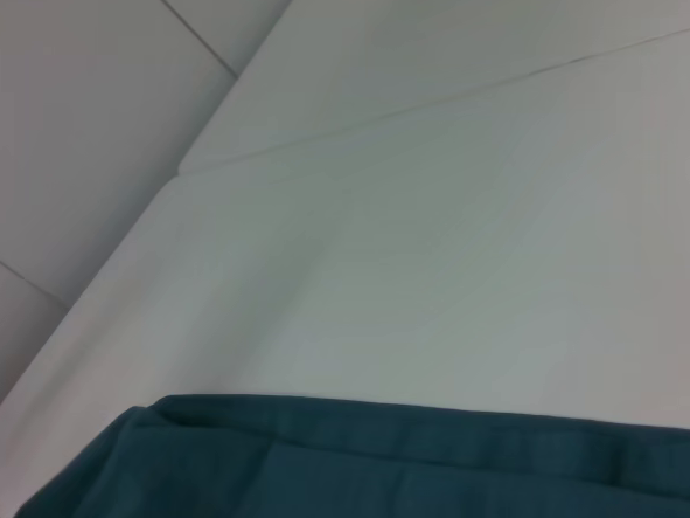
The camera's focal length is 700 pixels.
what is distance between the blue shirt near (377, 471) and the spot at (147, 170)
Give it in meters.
0.710 meters
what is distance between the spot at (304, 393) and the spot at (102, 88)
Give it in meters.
0.623 meters
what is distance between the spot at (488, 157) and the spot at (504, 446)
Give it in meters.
0.228 meters
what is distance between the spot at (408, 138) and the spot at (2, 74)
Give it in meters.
0.537 meters
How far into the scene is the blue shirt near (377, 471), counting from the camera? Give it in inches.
13.2 inches
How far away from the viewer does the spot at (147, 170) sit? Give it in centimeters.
95.0 centimeters
